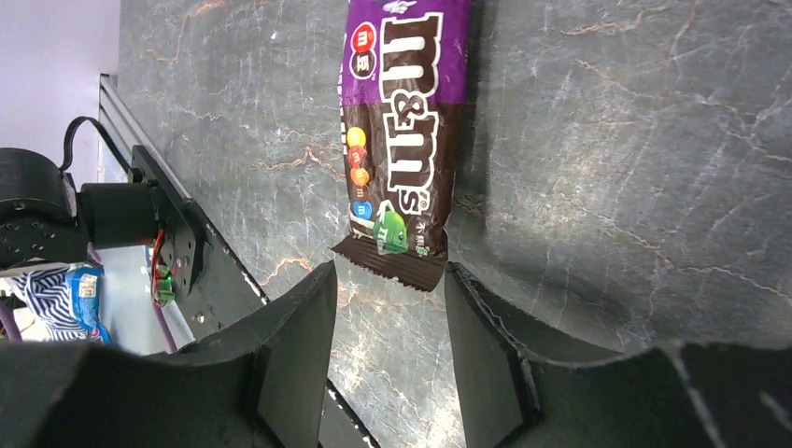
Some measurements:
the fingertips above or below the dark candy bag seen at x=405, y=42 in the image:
below
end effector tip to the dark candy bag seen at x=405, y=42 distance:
3.2 in
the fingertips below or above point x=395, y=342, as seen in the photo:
above
